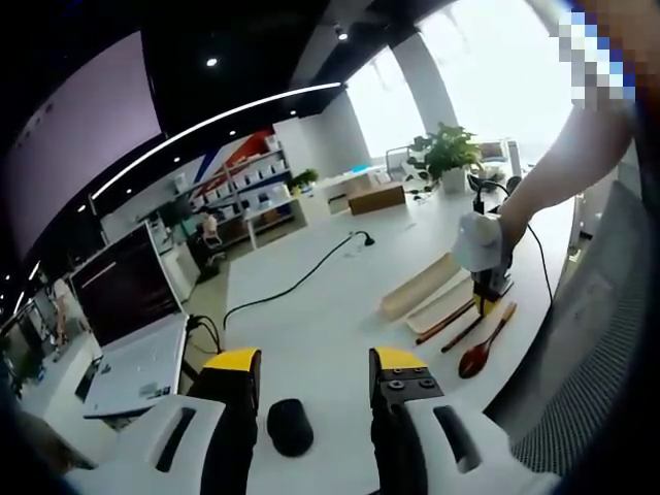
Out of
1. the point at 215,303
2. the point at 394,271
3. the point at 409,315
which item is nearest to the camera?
the point at 409,315

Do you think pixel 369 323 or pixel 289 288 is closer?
pixel 369 323

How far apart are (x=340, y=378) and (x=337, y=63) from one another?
4562mm

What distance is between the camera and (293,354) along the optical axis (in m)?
0.406

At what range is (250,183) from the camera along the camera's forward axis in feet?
16.260

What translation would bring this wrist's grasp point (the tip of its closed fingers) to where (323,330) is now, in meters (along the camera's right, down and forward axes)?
(-0.001, 0.120, 0.320)

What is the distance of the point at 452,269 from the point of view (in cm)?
45.1

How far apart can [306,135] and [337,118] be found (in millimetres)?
961

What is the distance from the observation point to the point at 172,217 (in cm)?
353.1

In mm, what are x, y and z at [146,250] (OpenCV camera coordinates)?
(-432, -1, 400)

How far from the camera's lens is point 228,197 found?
493.4cm

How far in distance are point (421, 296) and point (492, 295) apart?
16.3cm

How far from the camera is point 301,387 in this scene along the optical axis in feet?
1.059

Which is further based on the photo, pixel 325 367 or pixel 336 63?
pixel 336 63

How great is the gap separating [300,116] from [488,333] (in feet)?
19.273

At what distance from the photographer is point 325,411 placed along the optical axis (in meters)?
0.264

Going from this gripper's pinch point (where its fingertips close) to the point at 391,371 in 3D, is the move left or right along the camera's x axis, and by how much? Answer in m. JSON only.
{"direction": "right", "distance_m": 0.032}

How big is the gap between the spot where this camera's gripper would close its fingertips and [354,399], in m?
0.233

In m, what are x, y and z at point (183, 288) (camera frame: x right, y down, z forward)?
(-2.360, 0.626, 3.042)

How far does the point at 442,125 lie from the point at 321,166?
4.621 metres

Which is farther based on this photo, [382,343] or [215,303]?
[215,303]

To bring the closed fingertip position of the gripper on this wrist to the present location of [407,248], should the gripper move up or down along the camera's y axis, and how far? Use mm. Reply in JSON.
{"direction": "up", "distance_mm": 58}

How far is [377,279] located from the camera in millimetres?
549

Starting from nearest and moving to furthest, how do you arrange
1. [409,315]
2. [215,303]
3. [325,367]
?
1. [325,367]
2. [409,315]
3. [215,303]

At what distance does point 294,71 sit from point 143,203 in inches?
191.46

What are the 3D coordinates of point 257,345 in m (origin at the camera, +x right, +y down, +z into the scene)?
(-0.158, 0.223, 0.458)

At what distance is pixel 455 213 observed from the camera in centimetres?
73.9
